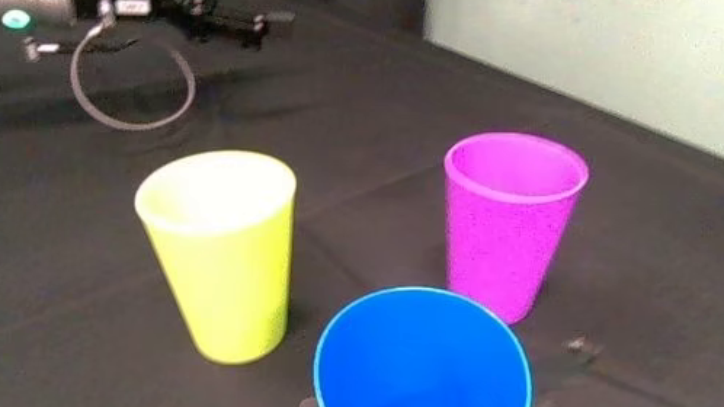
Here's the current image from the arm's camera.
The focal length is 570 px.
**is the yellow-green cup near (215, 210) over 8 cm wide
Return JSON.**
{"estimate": false}

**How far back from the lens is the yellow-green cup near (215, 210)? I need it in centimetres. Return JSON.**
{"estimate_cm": 26.6}

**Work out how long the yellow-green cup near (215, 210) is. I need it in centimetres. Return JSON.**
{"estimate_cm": 9.7}

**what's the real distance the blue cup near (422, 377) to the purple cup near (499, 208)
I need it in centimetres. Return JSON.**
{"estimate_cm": 8.9}

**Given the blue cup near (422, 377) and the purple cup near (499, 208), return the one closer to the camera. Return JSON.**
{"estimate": "blue cup"}

